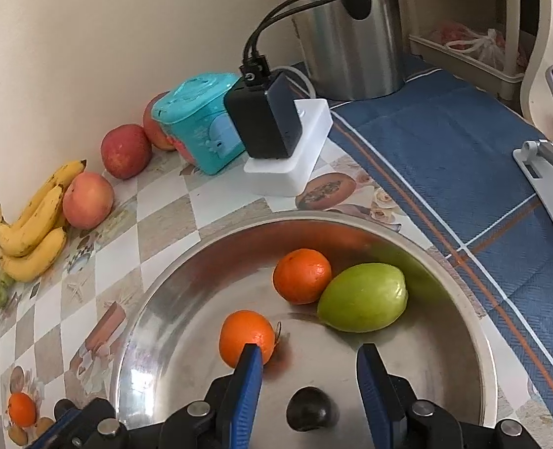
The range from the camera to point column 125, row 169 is 14.2 inches.
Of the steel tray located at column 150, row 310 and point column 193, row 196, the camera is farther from point column 193, row 196.
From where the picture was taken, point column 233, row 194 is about 11.2 inches away.
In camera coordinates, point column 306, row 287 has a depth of 6.8 inches.
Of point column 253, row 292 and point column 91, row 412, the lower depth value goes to point column 91, row 412.
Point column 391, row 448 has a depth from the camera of 2.2 inches.
